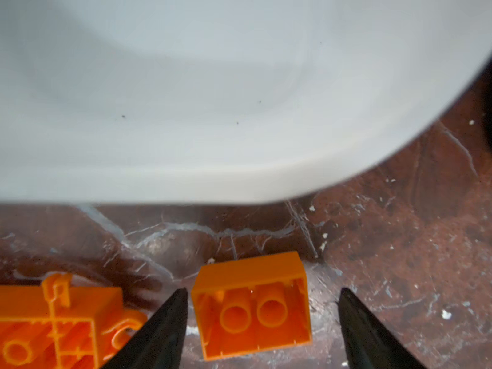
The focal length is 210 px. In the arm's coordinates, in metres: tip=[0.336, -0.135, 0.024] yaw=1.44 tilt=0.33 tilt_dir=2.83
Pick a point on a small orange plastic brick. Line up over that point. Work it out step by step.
Small orange plastic brick: pixel (251, 307)
Where the gripper would land: (260, 303)
Offset right in the picture ~ -0.004 m
Offset up in the picture ~ 0.000 m
Picture right, in the arm's axes = (cos(yaw), sin(yaw)) = (cos(1.44), sin(1.44)) = (0.130, 0.991)
Picture up, in the arm's axes = (-sin(yaw), cos(yaw)) = (-0.991, 0.130)
Move = offset right * picture right + offset up * picture up = -0.004 * (0.130, 0.991) + 0.000 * (-0.991, 0.130) = (-0.001, -0.004) m
New position = tip + move = (0.336, -0.135) + (-0.001, -0.004) = (0.335, -0.139) m
Length of the move = sqrt((-0.001)**2 + (-0.004)**2) = 0.004 m
Already lined up (within 0.02 m)? 0.004 < 0.02, so yes
